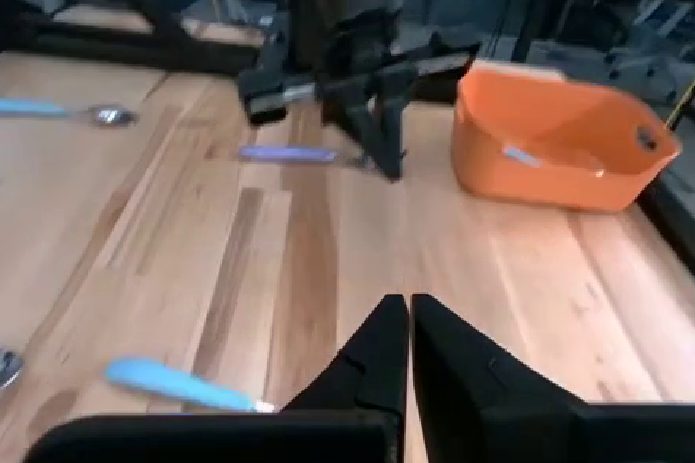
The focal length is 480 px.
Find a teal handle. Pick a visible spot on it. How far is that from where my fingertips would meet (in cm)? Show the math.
Where the fingertips would meet: at (411, 313), depth ~ 10.9 cm
Teal handle: at (140, 373), depth ~ 26.8 cm
Ahead = object depth - fingertip depth = 26.8 - 10.9 = 15.9 cm
Right of the fingertips ~ -13.8 cm
Down from the fingertips ~ 6.1 cm
Distance = sqrt(ahead**2 + right**2 + down**2) = sqrt(15.9**2 + (-13.8)**2 + 6.1**2) = 21.9 cm
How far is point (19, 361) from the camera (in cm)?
26.2
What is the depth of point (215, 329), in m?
0.308
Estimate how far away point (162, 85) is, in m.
0.546
